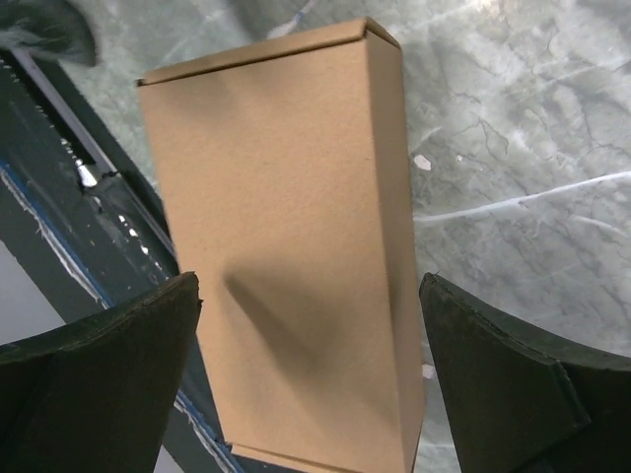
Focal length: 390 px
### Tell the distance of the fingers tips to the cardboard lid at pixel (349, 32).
That's about 0.087 m.

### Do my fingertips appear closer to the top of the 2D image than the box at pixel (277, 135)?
No.

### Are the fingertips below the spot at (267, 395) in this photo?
No.

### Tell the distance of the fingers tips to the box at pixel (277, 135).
That's about 0.056 m.

